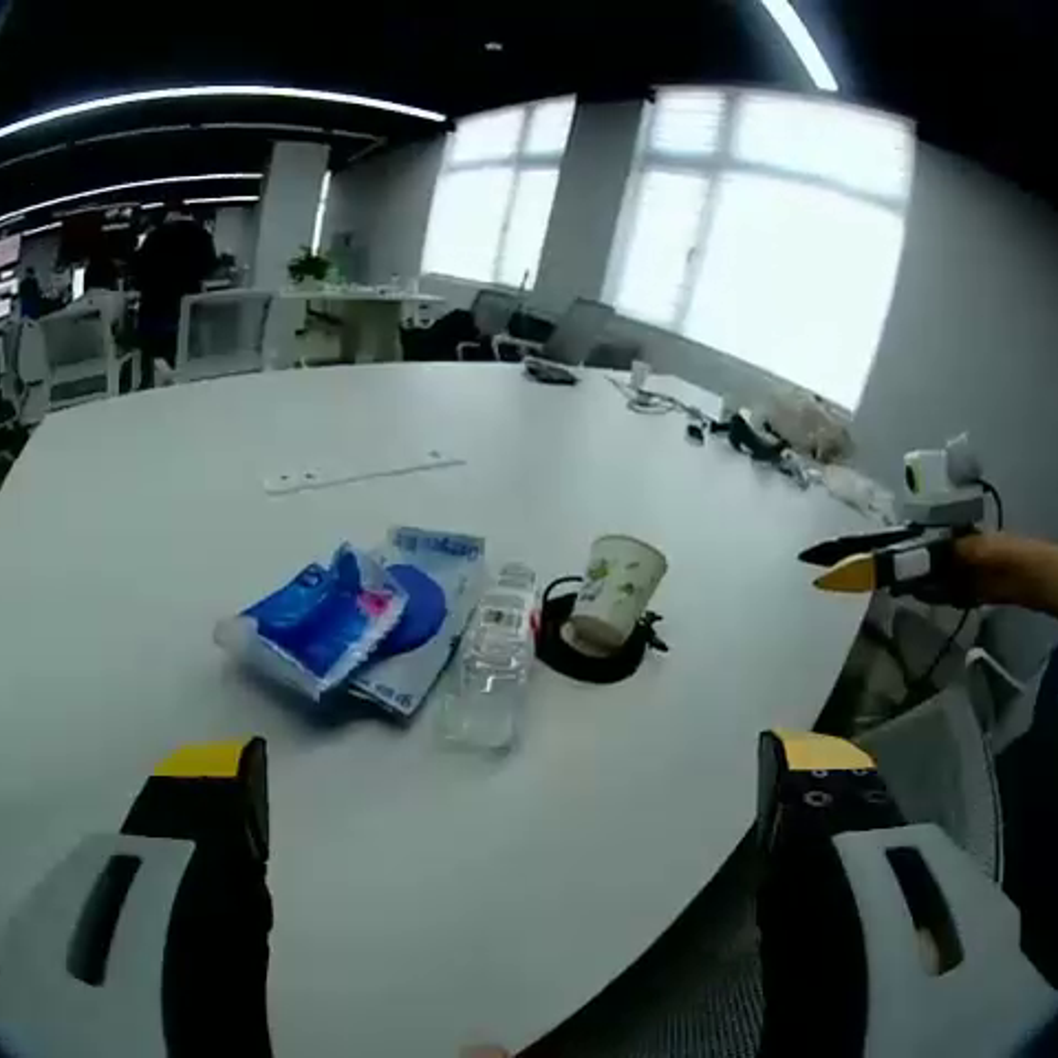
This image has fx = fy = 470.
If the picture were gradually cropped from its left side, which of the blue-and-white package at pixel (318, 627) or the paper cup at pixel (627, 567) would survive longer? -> The paper cup.
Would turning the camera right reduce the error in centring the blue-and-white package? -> No.
